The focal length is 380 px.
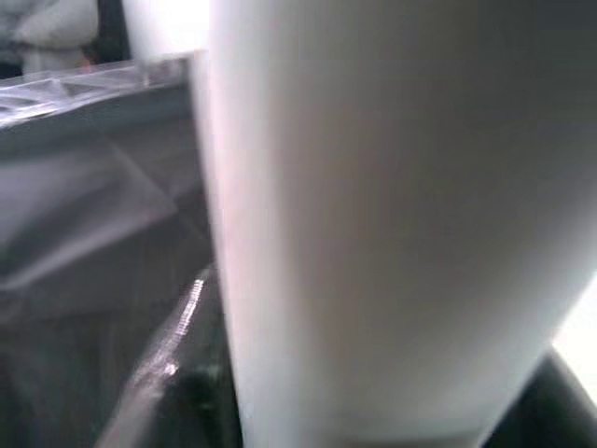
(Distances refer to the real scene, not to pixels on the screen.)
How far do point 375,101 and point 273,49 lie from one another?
1.3cm

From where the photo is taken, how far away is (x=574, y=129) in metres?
0.044

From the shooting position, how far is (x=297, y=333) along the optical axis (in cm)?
6.1

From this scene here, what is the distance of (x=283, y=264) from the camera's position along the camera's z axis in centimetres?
5.7

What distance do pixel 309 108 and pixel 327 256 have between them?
2.0cm

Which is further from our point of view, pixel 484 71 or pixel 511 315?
pixel 511 315

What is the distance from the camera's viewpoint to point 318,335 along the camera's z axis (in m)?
0.061

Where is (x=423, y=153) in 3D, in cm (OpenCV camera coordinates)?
(1.5, -0.8, 4.5)

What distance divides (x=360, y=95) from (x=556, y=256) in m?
0.040

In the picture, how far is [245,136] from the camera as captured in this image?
0.051 metres

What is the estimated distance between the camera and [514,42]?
3.8 cm

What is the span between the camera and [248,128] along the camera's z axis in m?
0.050

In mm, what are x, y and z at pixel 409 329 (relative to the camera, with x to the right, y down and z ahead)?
(17, 17, 59)

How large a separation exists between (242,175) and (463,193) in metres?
0.030

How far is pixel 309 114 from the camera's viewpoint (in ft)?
0.150

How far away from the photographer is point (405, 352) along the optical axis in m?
0.062

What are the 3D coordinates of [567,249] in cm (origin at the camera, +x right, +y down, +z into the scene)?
(4.0, 0.5, 5.6)

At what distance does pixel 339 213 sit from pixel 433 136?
0.015 metres

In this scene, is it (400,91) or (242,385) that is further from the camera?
(242,385)
